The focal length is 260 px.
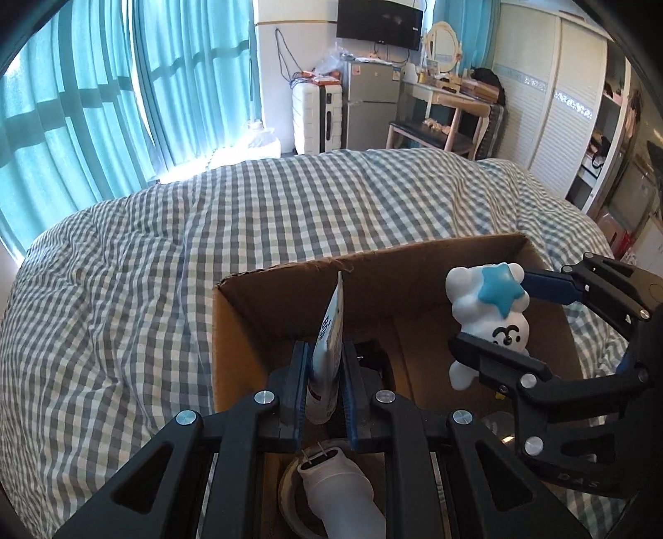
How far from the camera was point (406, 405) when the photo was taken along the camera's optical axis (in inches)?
2.84

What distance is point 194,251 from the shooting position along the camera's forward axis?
0.261m

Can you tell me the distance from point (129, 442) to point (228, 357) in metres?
0.144

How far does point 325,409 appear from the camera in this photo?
108 millimetres

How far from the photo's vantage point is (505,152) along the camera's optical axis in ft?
5.923

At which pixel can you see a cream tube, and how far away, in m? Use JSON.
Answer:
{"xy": [330, 353], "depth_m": 0.097}

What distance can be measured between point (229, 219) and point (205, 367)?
186mm

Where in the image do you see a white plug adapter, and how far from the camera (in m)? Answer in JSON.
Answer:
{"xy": [332, 485], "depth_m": 0.118}

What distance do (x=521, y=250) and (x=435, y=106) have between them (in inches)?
75.73

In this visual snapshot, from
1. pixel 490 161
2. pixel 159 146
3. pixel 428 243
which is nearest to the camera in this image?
pixel 428 243

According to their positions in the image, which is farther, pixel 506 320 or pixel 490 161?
pixel 490 161

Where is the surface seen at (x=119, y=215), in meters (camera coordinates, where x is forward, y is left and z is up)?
(0.340, 0.363, 0.124)

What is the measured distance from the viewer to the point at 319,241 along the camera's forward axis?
28.4 centimetres

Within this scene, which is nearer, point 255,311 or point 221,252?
point 255,311

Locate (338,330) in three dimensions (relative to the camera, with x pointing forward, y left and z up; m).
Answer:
(0.101, -0.007, -0.019)

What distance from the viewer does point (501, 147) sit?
1.826m

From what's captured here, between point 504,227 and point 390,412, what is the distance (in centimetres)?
37.5

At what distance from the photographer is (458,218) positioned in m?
0.307

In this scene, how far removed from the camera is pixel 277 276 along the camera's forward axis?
0.134m
